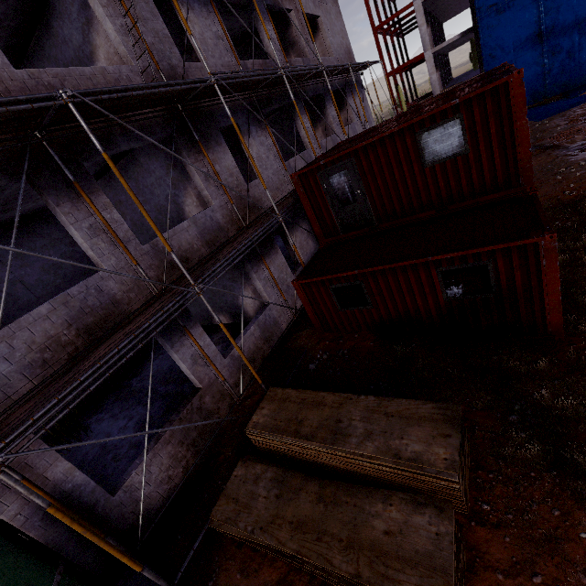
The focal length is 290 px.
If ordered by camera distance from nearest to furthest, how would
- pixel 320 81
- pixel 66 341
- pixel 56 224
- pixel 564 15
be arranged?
1. pixel 66 341
2. pixel 56 224
3. pixel 320 81
4. pixel 564 15

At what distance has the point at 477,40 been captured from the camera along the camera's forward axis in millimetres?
25922

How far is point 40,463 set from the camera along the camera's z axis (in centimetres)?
539

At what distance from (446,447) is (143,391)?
1133cm

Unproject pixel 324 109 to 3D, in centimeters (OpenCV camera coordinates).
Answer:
(187, -1088, 1736)

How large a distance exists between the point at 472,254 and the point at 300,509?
5.99 m

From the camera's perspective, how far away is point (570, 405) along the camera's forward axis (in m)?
5.26

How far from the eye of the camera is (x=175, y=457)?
741 centimetres

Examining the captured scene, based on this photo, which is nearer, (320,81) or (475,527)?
(475,527)

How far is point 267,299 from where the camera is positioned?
36.2 ft

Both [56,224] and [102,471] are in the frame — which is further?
[56,224]

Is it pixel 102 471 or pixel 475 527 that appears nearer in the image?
pixel 475 527

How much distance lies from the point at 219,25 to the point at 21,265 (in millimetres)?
11861

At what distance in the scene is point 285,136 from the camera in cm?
1970

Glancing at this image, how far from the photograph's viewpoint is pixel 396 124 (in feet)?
26.8

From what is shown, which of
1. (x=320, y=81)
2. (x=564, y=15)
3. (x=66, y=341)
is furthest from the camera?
(x=564, y=15)

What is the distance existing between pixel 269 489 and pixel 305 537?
3.83 feet

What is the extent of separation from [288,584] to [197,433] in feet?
13.6

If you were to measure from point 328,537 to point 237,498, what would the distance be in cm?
209

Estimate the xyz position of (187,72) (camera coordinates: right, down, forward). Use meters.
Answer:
(-3.33, -6.94, 9.23)

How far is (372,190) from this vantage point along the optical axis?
8.80m

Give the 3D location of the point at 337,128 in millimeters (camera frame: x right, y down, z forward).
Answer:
(2723, -10079, 17969)

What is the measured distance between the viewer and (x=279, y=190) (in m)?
12.4
